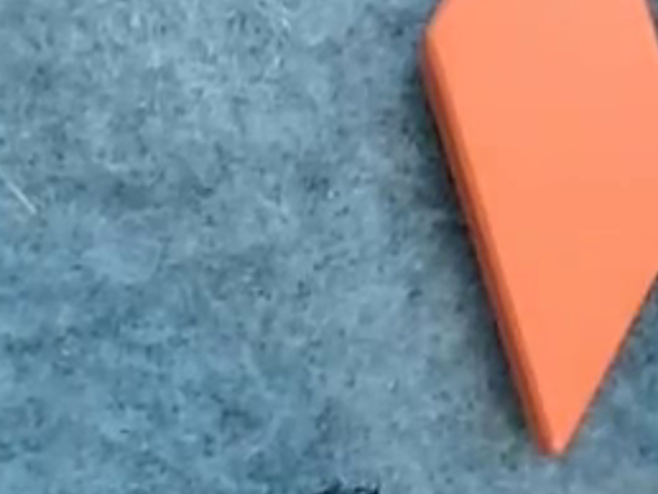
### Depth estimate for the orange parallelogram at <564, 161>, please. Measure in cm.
12.6

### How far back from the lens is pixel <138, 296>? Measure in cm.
13.1

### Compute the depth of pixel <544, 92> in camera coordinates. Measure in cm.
12.7

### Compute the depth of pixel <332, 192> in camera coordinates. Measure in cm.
13.3

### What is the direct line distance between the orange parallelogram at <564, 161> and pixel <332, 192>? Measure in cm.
2.7

